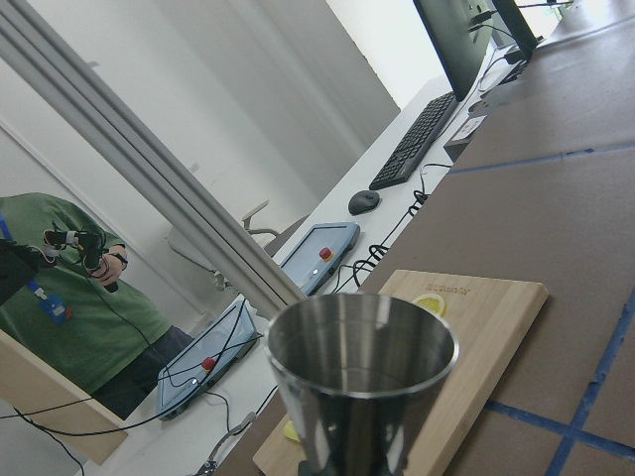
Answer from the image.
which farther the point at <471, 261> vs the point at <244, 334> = point at <244, 334>
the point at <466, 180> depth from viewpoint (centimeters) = 79.3
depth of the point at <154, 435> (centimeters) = 105.2
